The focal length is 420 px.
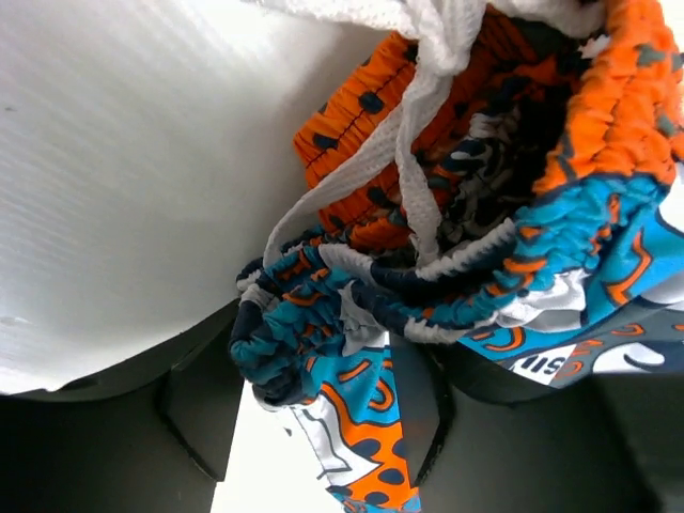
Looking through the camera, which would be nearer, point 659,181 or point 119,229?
point 659,181

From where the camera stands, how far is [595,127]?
0.233 feet

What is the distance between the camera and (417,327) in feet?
0.278

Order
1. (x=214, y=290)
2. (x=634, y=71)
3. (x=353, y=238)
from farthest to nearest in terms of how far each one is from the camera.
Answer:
(x=214, y=290), (x=353, y=238), (x=634, y=71)

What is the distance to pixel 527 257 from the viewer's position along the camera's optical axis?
75 mm

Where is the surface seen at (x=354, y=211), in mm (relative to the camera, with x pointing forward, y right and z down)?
(104, 5, -12)

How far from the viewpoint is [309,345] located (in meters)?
0.108

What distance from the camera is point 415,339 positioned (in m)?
0.086

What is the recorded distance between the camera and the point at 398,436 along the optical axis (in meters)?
0.138

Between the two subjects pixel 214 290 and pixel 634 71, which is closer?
pixel 634 71

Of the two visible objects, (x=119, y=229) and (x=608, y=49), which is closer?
(x=608, y=49)

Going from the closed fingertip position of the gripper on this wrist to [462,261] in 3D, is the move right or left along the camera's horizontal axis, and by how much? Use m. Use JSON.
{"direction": "right", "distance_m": 0.031}

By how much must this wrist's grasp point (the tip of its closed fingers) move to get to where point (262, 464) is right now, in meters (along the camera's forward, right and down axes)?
(0.093, -0.036, 0.102)

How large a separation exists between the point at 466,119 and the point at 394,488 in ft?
0.422

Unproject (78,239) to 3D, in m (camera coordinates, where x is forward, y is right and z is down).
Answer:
(0.115, -0.071, -0.006)

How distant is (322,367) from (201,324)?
0.117 feet

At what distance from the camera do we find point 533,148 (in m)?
0.089

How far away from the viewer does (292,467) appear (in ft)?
0.827

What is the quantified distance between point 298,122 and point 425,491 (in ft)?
0.310

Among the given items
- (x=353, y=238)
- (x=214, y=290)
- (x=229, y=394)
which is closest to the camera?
(x=353, y=238)

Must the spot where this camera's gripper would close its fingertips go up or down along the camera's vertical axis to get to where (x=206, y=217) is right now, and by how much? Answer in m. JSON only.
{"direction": "up", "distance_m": 0.029}

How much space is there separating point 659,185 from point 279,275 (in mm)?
82

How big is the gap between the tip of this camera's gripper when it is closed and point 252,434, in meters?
0.100

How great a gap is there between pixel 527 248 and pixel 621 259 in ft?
0.086

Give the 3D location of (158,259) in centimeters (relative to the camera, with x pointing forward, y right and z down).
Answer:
(12.7, -5.3, 0.0)

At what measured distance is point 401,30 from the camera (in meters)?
0.091

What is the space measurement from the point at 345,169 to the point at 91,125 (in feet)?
0.198
